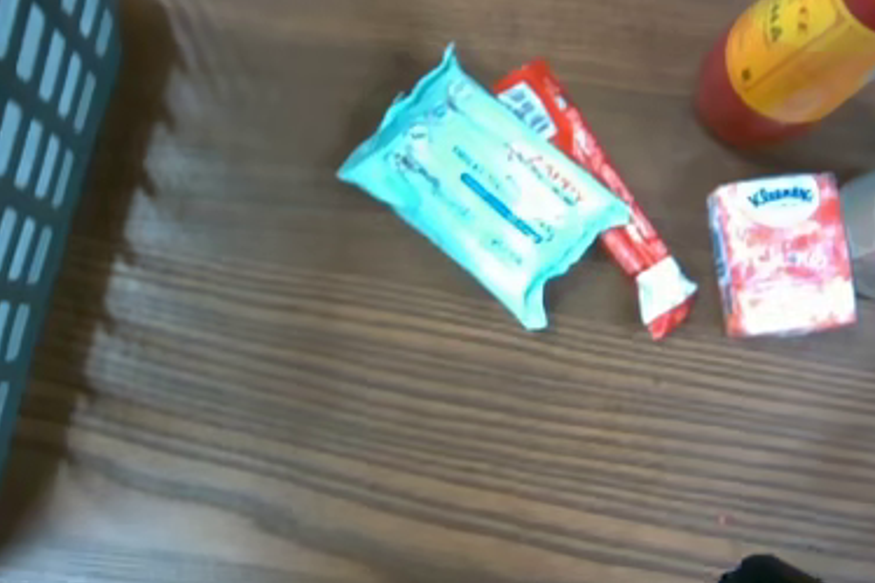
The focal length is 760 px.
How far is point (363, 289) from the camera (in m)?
0.39
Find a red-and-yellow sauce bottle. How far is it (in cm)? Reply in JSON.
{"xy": [836, 22], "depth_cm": 27.6}
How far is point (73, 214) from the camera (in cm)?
37.5
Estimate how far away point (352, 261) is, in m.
0.39
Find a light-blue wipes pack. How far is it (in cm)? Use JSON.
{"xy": [473, 183], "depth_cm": 36.1}
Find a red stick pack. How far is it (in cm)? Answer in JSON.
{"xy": [635, 242], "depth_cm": 37.3}
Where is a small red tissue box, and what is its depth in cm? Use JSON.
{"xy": [782, 254], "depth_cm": 35.7}
